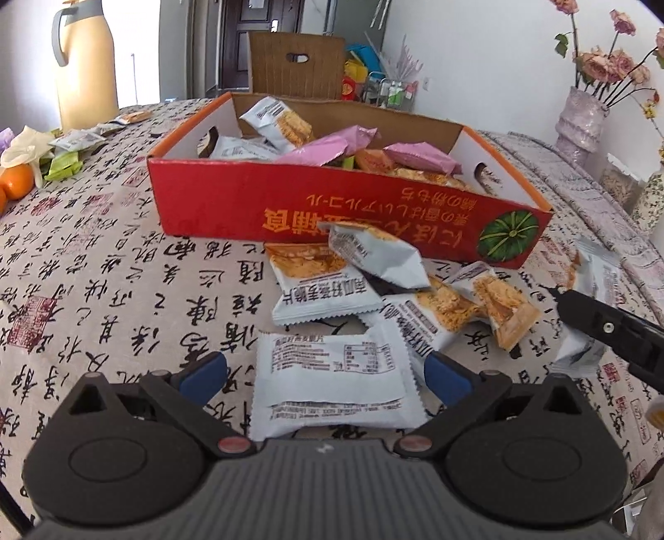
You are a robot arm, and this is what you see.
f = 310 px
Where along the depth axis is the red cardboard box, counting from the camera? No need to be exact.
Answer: ~200 mm.
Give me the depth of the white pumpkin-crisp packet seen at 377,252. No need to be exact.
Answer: ~170 mm.
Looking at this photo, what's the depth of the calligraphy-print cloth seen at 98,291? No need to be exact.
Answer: ~177 mm.
